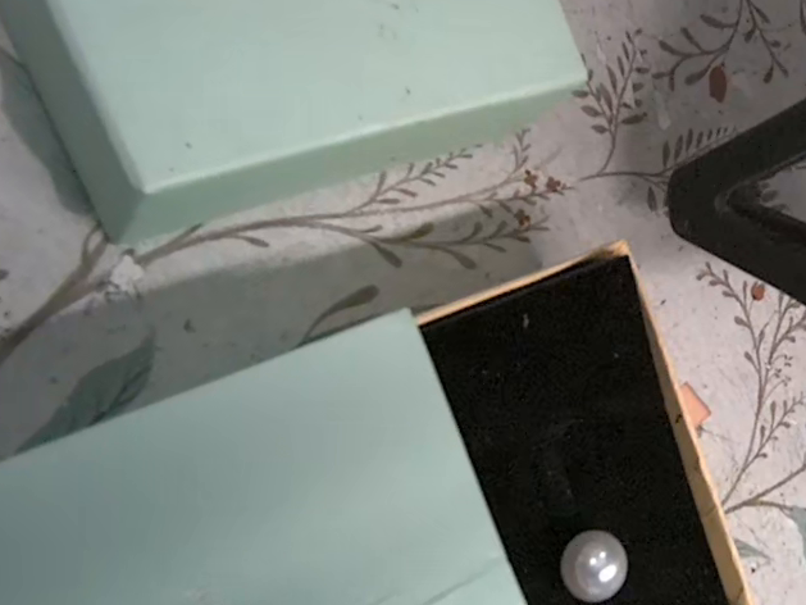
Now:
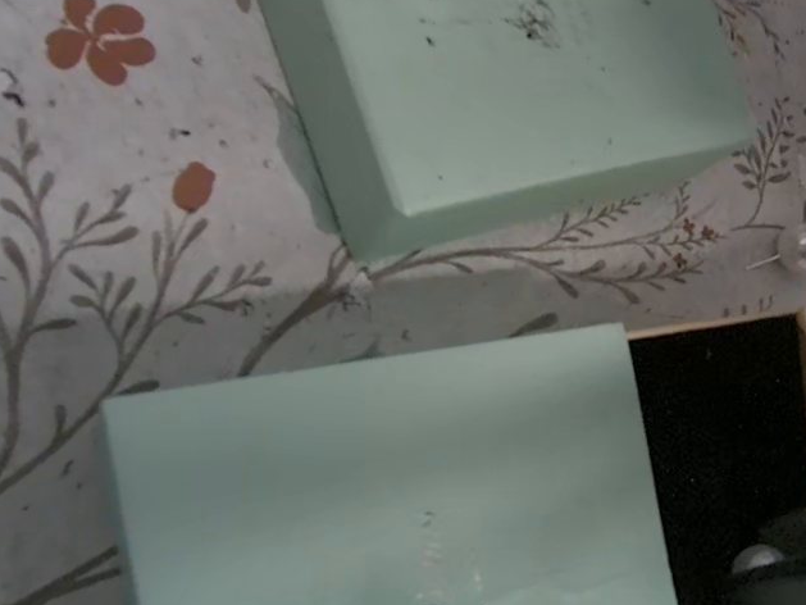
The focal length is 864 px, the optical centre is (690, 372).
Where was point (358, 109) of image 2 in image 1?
[74, 67]
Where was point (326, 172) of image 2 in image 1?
[66, 141]
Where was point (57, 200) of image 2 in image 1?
out of view
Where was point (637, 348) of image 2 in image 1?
[454, 326]
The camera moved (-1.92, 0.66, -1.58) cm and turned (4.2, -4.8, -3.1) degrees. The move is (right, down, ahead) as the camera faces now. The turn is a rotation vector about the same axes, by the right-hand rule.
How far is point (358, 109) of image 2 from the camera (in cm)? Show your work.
Match in image 1: (74, 67)
Lens distortion: small, but non-square pixels can throw off triangulation
Depth by eye ≈ 15.6 cm
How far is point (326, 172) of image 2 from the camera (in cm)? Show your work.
Match in image 1: (66, 141)
Lens distortion: small, but non-square pixels can throw off triangulation
Depth by eye ≈ 17.8 cm
